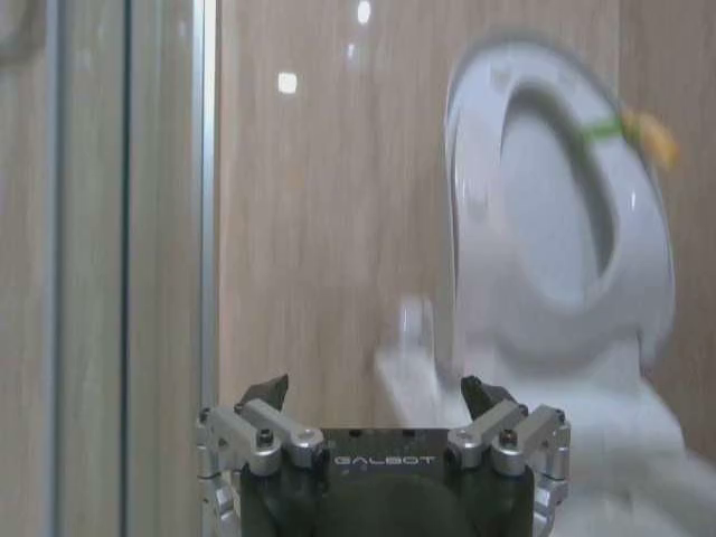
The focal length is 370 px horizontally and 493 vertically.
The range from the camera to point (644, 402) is 0.60 metres.
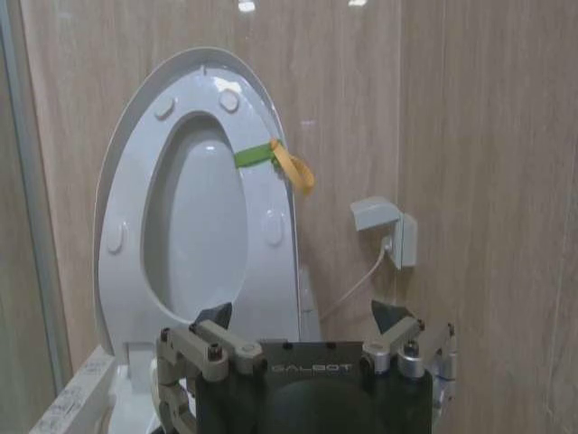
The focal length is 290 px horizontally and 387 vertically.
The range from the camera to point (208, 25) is 0.84 metres.
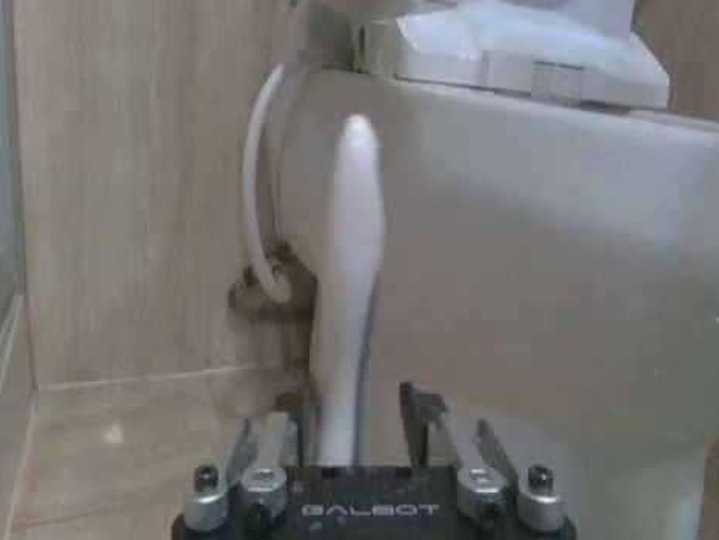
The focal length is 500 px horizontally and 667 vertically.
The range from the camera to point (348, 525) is 0.12 metres.
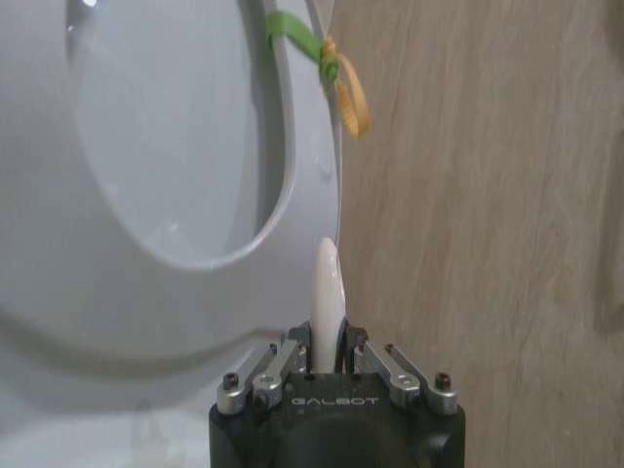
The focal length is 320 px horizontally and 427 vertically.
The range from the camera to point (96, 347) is 0.22 metres.
